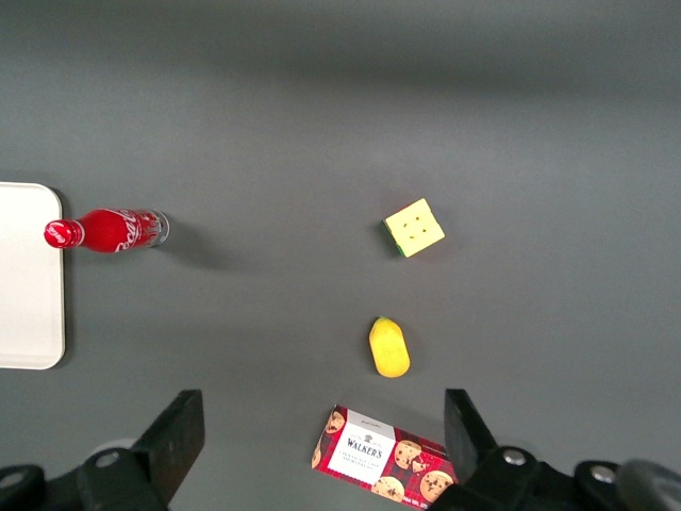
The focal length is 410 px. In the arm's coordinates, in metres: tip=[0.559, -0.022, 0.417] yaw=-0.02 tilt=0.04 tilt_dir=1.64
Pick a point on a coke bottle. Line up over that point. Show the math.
Coke bottle: pixel (106, 230)
Going straight down, the gripper lands at: (341, 268)
Gap right in the image ≈ -0.230 m
Gap up in the image ≈ 0.061 m
Image right, in the arm's axes = (cos(yaw), sin(yaw)) = (cos(-0.02), sin(-0.02)) = (1.000, -0.020)
Image up, in the arm's axes = (-sin(yaw), cos(yaw)) = (0.020, 1.000)
Move = gap right × image right + gap up × image up = -0.230 × (1.000, -0.020) + 0.061 × (0.020, 1.000) = (-0.229, 0.066) m
Goal = tip + move = (0.559, -0.022) + (-0.229, 0.066) = (0.330, 0.044) m
Distance to move = √((-0.229)² + 0.066²) = 0.238 m
Already lined up (within 0.02 m)? 0.238 ≥ 0.02, so no
